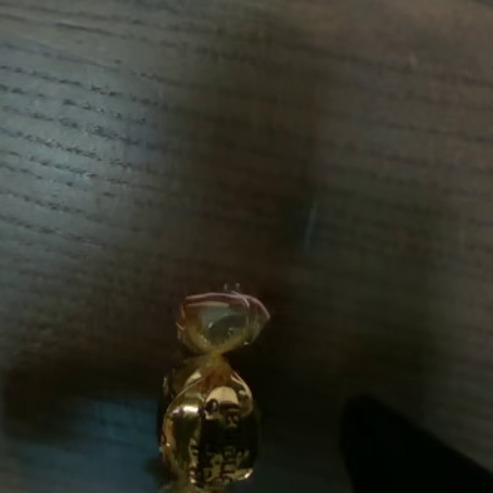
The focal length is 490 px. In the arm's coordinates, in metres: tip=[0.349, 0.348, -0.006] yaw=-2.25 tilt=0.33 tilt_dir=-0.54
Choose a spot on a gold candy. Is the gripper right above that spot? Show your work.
Gold candy: at (210, 404)
Where the gripper would land: (180, 392)
Error right in the image ≈ 0.006 m
Error up in the image ≈ 0.002 m
Image right, in the arm's axes = (cos(yaw), sin(yaw)) = (cos(-2.25), sin(-2.25)) = (-0.628, -0.778)
Image up, in the arm's axes = (-sin(yaw), cos(yaw)) = (0.778, -0.628)
Move = error right * image right + error up * image up = 0.006 * (-0.628, -0.778) + 0.002 * (0.778, -0.628) = (-0.002, -0.006) m
Goal = tip + move = (0.349, 0.348) + (-0.002, -0.006) = (0.347, 0.342) m
Length of the move = sqrt((-0.002)^2 + (-0.006)^2) = 0.006 m
Lined up (within 0.02 m)? 0.006 < 0.02, so yes
